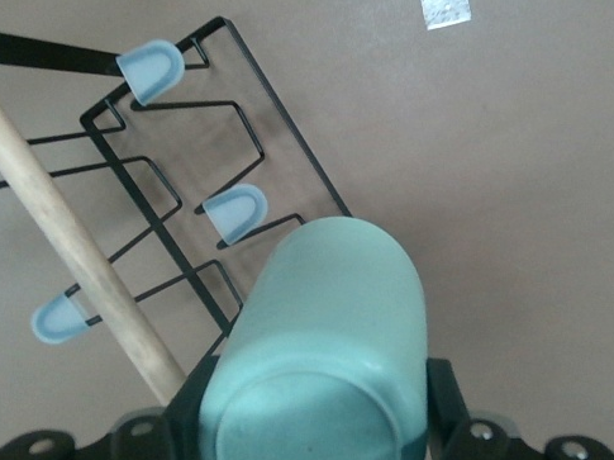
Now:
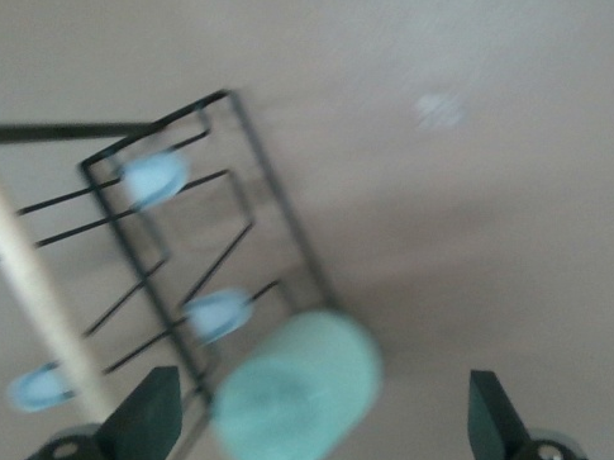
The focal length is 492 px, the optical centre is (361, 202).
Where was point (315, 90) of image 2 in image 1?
[315, 5]
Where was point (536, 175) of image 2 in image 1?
[559, 65]
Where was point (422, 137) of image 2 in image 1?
[433, 40]
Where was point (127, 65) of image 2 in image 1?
[117, 5]
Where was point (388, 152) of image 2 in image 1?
[398, 61]
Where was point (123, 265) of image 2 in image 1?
[138, 217]
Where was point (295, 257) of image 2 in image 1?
[314, 187]
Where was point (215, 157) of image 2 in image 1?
[219, 90]
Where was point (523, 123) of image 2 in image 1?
[539, 10]
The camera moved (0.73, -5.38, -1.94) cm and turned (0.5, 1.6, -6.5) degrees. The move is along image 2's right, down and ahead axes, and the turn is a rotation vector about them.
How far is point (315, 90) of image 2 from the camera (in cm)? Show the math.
Same point in image 1: (315, 5)
Lens distortion: small
Corrected for the turn = (315, 5) rotated by (-0.5, -1.6, 6.5) degrees = (324, 5)
Shift in y = 5 - 90 = -85 px
Pixels from centre = 5 - 202 = -197 px
Depth = (focal length × move down - pixels from centre × move ahead) / shift = (492 × (-5.38) - (-197) × (-1.94)) / (-85) = (-2646.96 - 382.18) / (-85) = -3029.14 / (-85) = 35.6 cm
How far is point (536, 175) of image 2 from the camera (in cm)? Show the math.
Same point in image 1: (559, 65)
Lens distortion: small
Corrected for the turn = (559, 65) rotated by (-0.5, -1.6, 6.5) degrees = (557, 93)
Shift in y = 93 - 175 = -82 px
Pixels from centre = 93 - 202 = -109 px
Depth = (focal length × move down - pixels from centre × move ahead) / shift = (492 × (-5.38) - (-109) × (-1.94)) / (-82) = (-2646.96 - 211.46) / (-82) = -2858.42 / (-82) = 34.9 cm
